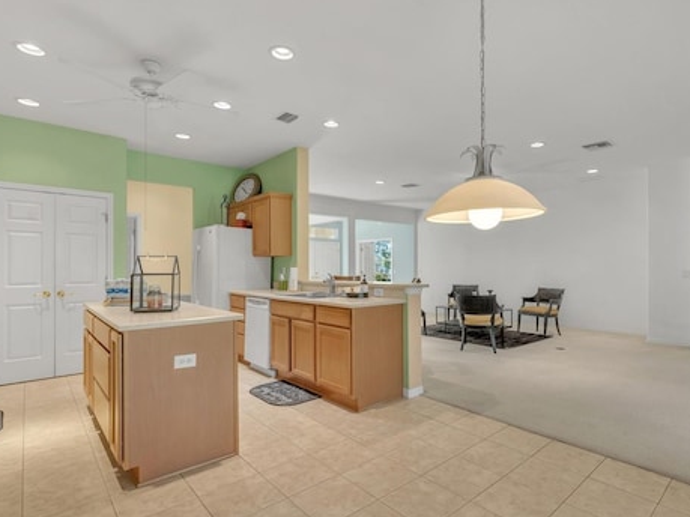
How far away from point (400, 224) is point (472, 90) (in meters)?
7.65

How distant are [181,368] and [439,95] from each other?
302 cm

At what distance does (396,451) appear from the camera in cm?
263

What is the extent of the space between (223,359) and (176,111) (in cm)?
282

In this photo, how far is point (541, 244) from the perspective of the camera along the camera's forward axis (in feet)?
25.9

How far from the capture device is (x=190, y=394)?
8.47 feet

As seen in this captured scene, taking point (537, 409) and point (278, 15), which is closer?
point (278, 15)

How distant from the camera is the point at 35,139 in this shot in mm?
4701

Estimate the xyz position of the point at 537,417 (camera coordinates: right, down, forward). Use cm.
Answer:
(157, 128, 310)

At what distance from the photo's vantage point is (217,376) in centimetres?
267

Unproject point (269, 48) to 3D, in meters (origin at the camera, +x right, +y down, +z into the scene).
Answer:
(-0.51, -1.49, 2.96)

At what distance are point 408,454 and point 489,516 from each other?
740mm

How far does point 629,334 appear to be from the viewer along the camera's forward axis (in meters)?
6.55

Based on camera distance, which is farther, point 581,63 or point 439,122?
point 439,122

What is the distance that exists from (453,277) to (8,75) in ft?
28.0

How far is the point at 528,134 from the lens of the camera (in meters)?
4.52

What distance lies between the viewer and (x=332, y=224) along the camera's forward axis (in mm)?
11464

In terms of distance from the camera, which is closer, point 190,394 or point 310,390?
point 190,394

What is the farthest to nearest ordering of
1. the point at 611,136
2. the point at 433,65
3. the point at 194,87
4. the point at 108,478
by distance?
the point at 611,136 → the point at 194,87 → the point at 433,65 → the point at 108,478

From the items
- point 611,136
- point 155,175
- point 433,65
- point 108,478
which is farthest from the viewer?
point 155,175

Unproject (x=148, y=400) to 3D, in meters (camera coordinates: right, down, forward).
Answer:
(-1.11, 0.82, 2.45)

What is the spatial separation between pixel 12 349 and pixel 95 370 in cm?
216

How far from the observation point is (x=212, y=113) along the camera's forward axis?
4253 mm
